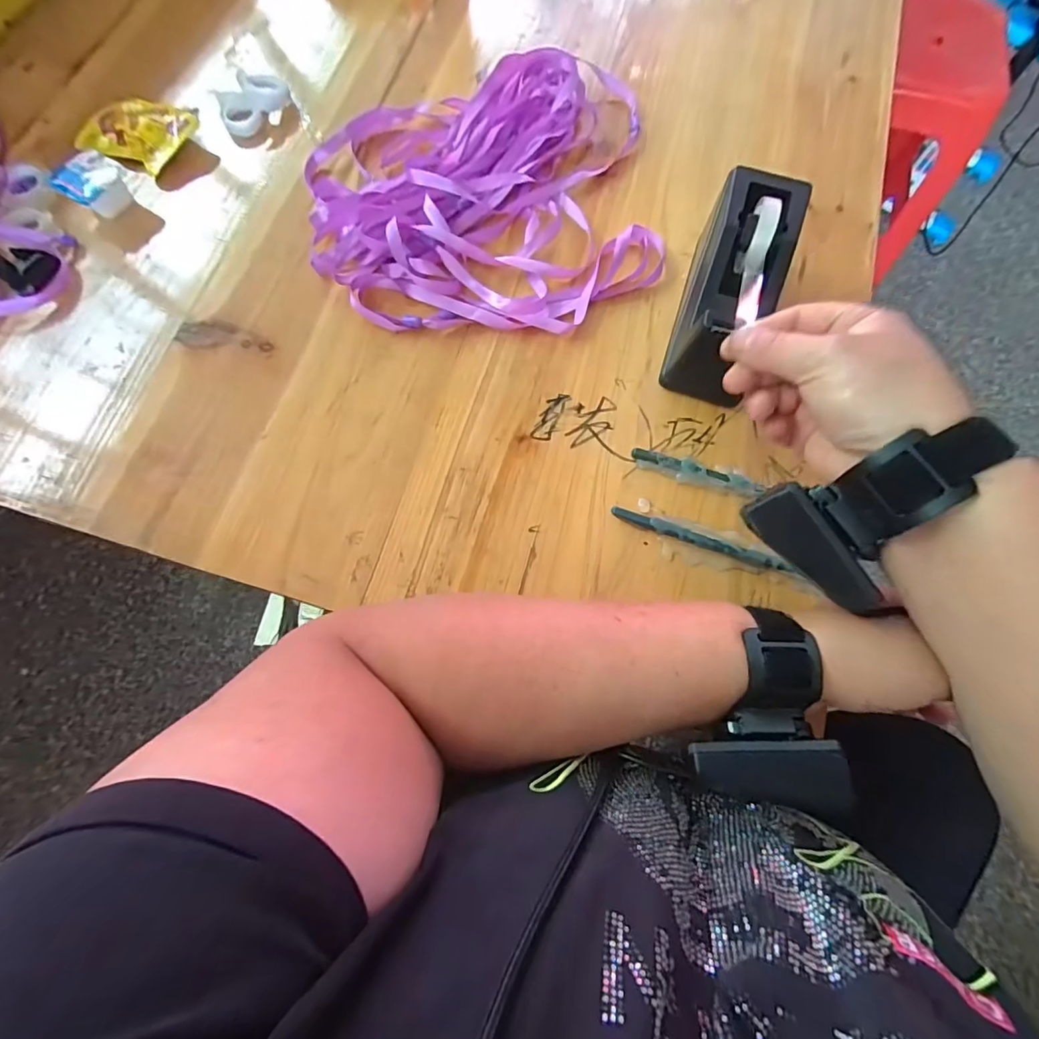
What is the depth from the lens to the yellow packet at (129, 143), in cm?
43.0
